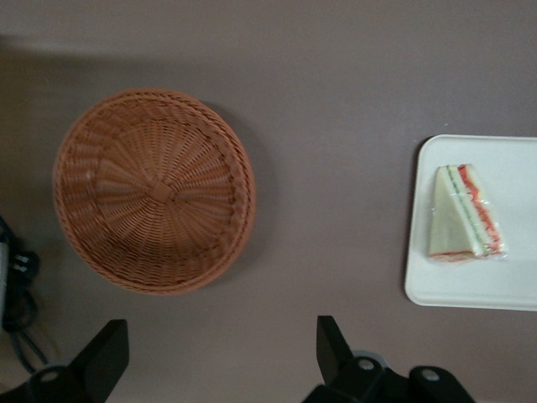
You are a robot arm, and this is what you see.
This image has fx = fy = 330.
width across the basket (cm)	29
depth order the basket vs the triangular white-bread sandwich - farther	basket
